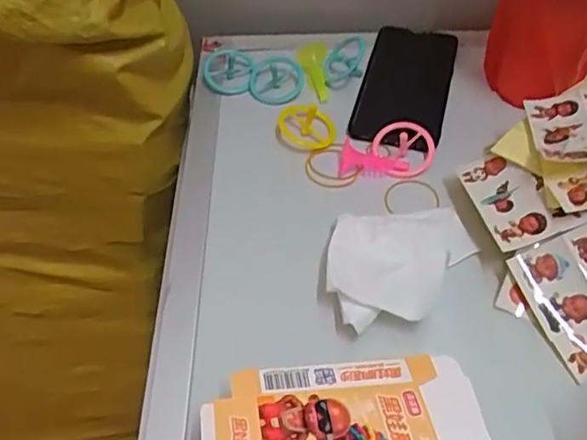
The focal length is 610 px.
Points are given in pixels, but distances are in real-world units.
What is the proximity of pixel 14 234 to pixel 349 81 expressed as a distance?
0.365 meters

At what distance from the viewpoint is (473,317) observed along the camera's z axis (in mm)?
402

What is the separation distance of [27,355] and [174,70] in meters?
0.420

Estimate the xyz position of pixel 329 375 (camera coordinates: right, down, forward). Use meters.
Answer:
(0.020, 0.086, 0.336)

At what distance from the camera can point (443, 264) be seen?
0.420 meters

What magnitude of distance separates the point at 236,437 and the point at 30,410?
2.021ft

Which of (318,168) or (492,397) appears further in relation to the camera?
(318,168)

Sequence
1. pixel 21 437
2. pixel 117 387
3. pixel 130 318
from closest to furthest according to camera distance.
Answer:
pixel 130 318
pixel 117 387
pixel 21 437

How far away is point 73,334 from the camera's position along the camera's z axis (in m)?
0.711

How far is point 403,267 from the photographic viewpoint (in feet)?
1.356

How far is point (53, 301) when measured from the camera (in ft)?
2.216

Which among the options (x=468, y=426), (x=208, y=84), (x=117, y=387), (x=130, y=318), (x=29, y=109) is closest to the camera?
(x=468, y=426)

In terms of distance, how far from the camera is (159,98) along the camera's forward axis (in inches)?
20.05

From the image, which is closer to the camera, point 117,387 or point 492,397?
point 492,397

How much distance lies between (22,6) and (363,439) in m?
0.356

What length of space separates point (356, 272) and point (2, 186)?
14.00 inches

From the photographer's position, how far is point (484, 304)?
40.7 centimetres

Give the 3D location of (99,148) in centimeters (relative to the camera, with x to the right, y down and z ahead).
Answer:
(-16.8, -6.2, 52.6)

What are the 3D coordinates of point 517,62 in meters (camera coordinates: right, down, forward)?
(0.190, -0.134, 0.514)

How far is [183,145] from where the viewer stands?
563 millimetres

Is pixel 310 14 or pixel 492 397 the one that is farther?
pixel 310 14

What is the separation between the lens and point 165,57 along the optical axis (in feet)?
1.648

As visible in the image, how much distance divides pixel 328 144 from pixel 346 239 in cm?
11.8
